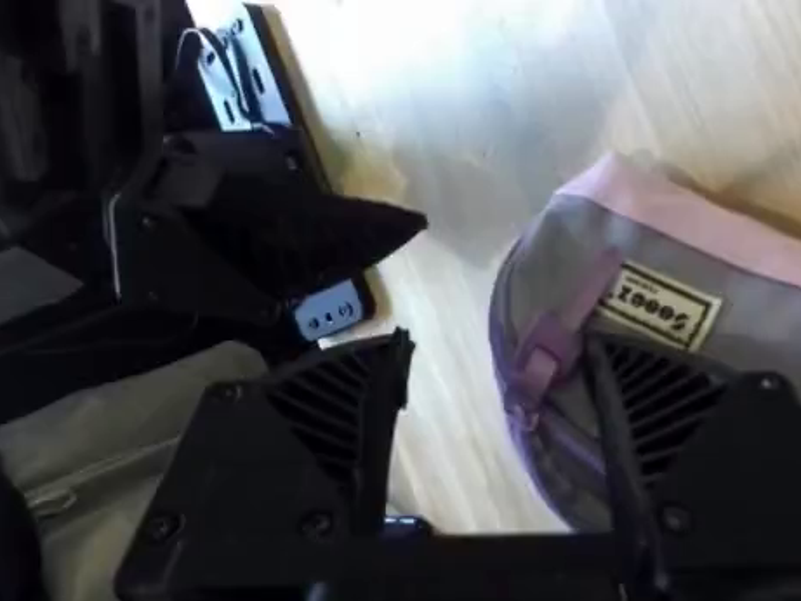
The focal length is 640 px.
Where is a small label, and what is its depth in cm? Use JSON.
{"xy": [650, 303], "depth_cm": 21.8}
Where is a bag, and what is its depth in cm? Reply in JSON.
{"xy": [635, 261], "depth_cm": 22.1}
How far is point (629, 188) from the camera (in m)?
0.23
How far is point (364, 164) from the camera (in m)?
0.36
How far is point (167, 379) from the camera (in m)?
1.08
